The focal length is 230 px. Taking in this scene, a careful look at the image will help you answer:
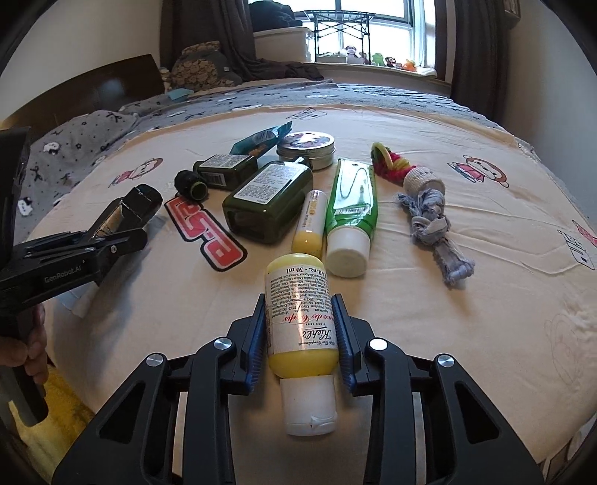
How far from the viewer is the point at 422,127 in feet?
1.246

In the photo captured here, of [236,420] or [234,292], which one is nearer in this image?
[236,420]

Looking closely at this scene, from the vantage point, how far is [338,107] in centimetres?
46.3

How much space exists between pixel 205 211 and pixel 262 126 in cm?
28.0

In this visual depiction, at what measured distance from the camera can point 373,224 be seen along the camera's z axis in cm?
15.5

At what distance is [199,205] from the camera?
21.5 cm

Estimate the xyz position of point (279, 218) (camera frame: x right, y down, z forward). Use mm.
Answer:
(-13, -20, 161)

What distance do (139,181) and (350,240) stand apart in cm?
34.6

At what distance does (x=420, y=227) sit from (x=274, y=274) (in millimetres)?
115

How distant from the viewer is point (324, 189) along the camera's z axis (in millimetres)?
217

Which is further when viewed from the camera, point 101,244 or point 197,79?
point 197,79

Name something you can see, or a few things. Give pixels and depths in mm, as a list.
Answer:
- tube (352,208): 165 mm
- bottles (269,197): 163 mm
- blanket (466,335): 101 mm
- tin (307,148): 229 mm

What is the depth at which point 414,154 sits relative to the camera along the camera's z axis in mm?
276

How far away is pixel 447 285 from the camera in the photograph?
0.128 metres

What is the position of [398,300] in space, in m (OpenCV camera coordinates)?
(0.061, 0.033, 0.126)

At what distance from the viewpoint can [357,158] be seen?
0.266 m

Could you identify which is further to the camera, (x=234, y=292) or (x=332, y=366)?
(x=234, y=292)

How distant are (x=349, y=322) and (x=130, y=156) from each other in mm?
610
